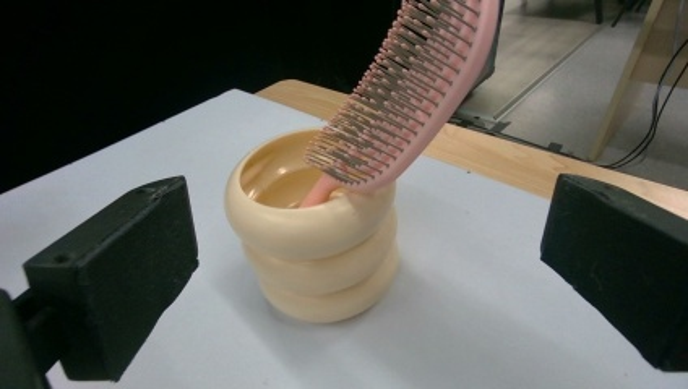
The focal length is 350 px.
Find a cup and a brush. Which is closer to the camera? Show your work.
Cup: pixel (313, 235), depth ≈ 17.9 cm
Brush: pixel (404, 89), depth ≈ 14.7 cm
Comparison: 14.7 < 17.9
Answer: brush
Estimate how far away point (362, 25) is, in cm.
140.0
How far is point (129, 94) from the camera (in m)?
1.016
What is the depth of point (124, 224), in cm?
6.6
